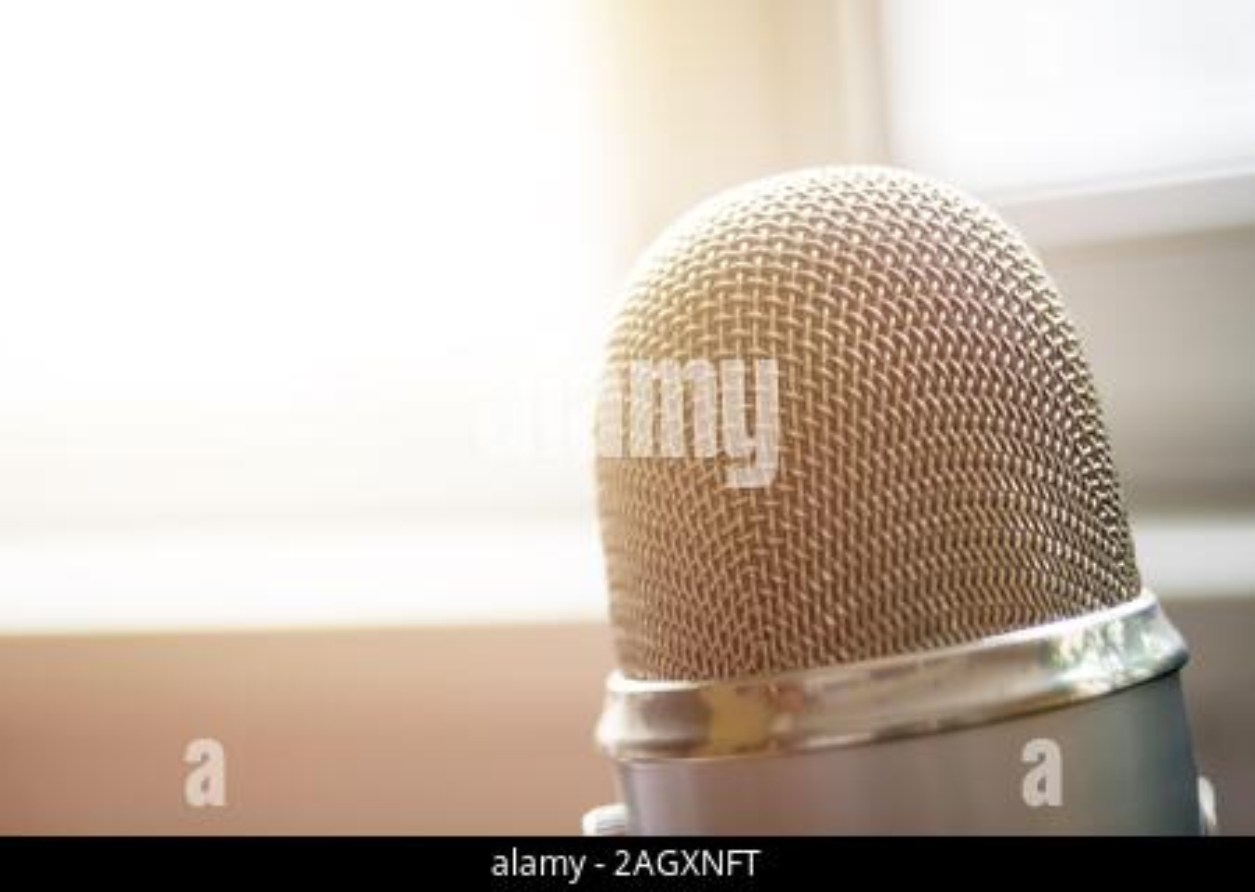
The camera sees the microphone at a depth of 0.57m.
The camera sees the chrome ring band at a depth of 0.57m.
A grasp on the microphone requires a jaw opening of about 0.10m.
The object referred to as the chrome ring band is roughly 0.12m long.
